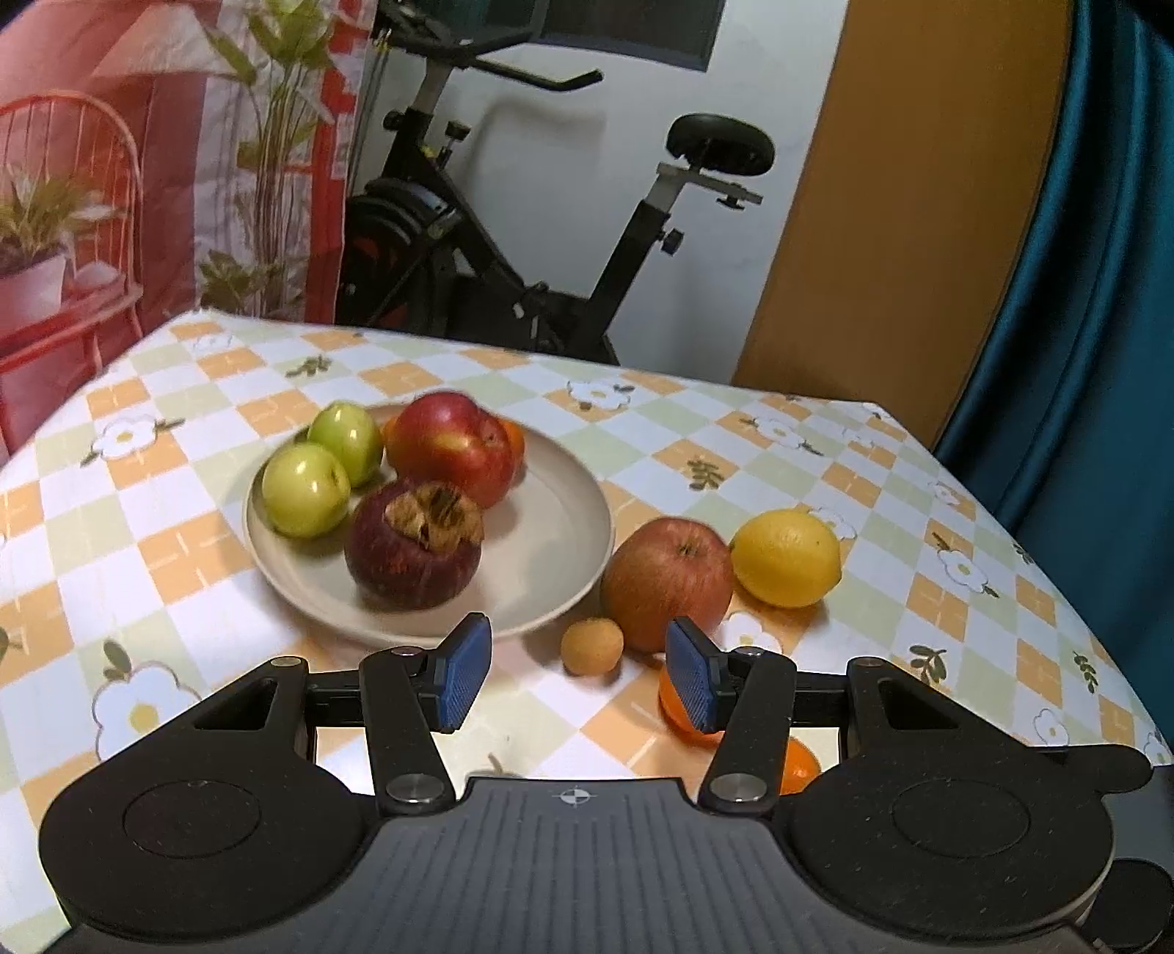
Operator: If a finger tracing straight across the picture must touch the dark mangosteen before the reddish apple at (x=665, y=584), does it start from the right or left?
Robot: Left
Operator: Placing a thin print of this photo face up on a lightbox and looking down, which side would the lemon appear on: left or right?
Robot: Right
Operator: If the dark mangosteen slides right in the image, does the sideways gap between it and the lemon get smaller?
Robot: Yes
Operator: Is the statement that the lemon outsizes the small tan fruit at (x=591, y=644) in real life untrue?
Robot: No
